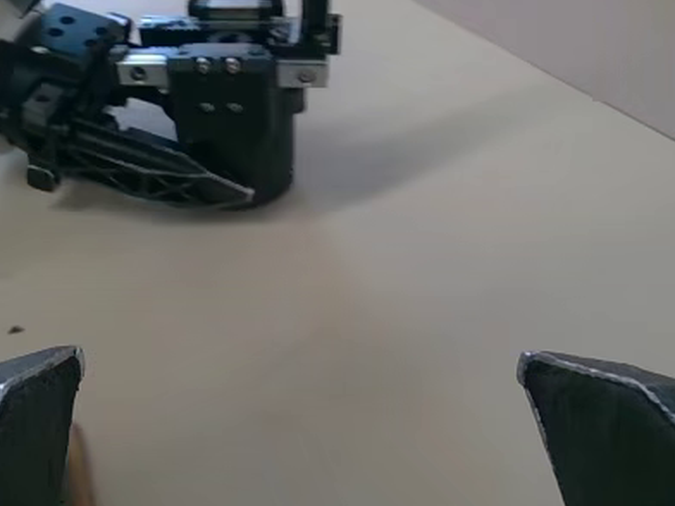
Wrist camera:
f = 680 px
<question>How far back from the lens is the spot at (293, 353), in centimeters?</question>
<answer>21</answer>
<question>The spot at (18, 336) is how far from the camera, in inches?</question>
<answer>8</answer>
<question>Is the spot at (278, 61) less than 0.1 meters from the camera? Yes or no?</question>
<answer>no</answer>
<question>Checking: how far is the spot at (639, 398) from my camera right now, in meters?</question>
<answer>0.08</answer>
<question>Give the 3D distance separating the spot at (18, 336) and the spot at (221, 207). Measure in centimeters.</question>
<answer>9</answer>
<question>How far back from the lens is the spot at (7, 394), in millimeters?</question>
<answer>72</answer>
